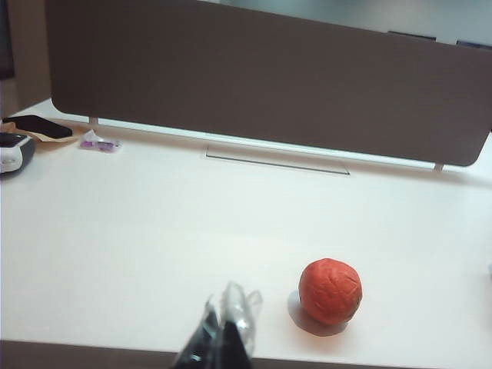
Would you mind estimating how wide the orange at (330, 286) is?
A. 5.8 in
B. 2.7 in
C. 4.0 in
B. 2.7 in

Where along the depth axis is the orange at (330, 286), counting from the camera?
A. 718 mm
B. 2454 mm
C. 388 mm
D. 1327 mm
C. 388 mm

